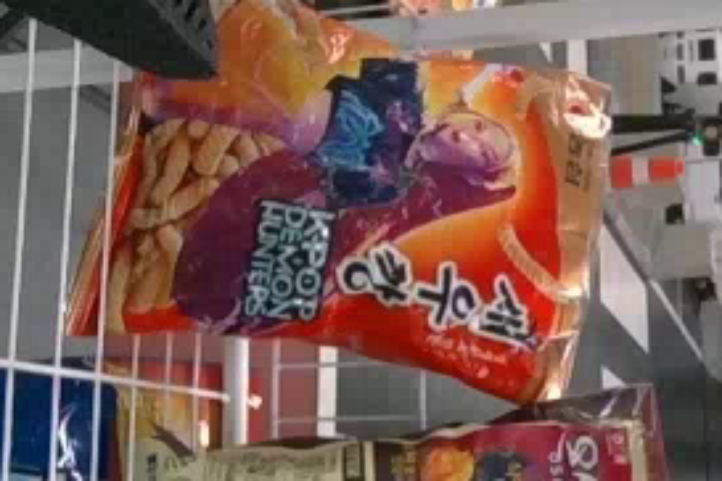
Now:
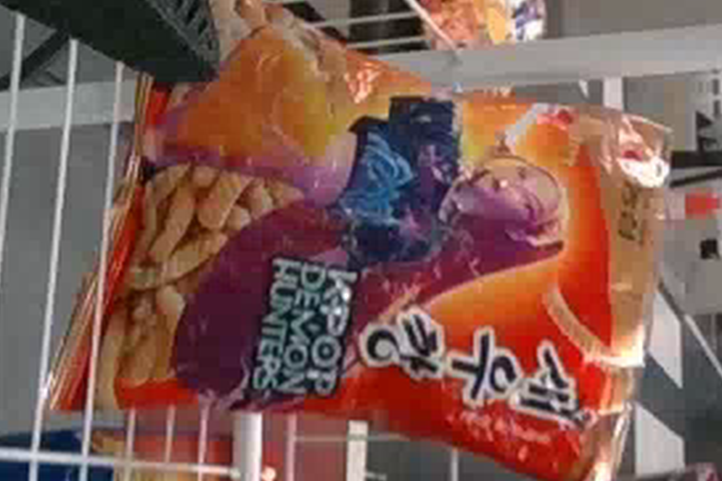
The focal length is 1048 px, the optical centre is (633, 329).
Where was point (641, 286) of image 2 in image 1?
[585, 226]
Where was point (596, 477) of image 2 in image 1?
[548, 394]
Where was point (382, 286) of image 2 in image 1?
[356, 225]
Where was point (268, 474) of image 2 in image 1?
[254, 400]
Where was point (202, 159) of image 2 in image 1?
[195, 114]
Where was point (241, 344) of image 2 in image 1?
[233, 276]
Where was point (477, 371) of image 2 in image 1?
[441, 299]
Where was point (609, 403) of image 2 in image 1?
[558, 329]
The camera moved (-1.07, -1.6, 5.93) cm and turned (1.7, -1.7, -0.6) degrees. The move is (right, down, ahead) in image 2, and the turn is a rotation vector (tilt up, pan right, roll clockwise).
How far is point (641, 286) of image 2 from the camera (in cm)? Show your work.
Same point in image 1: (585, 226)
Lens distortion: small
With the camera's turn undone = (585, 226) rotated by (-1.7, 1.7, 0.6) degrees = (617, 257)
Shift in y = 257 − 286 = -29 px
Pixels from centre = 257 − 329 = -72 px
Depth = (focal length × move down − pixels from centre × move ahead) / shift = (1048 × (-1.6) − (-72) × 5.93) / (-29) = (-1676.8 − (-426.96)) / (-29) = -1249.84 / (-29) = 43.1 cm
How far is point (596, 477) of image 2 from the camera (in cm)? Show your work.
Same point in image 1: (548, 394)
Lens distortion: small
With the camera's turn undone = (548, 394) rotated by (-1.7, 1.7, 0.6) degrees = (578, 424)
Shift in y = 424 − 477 = -53 px
Pixels from centre = 424 − 329 = 95 px
Depth = (focal length × move down − pixels from centre × move ahead) / shift = (1048 × (-1.6) − 95 × 5.93) / (-53) = (-1676.8 − 563.35) / (-53) = -2240.15 / (-53) = 42.3 cm
